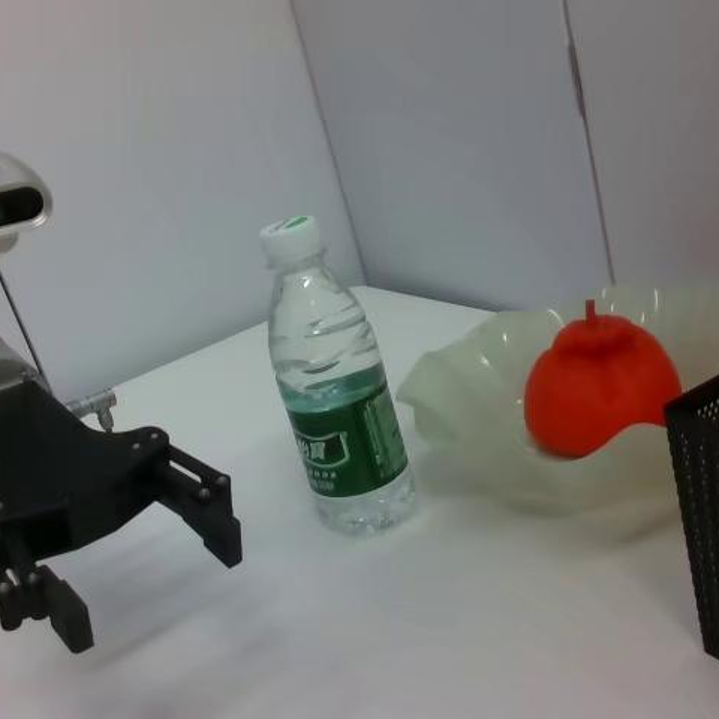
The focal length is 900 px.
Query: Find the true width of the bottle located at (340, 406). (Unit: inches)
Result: 2.3 in
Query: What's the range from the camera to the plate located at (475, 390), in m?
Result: 0.586 m
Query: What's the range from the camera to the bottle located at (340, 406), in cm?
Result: 48.1 cm
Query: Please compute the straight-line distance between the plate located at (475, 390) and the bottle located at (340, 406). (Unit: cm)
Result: 13.9 cm
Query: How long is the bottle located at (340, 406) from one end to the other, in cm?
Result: 18.1 cm
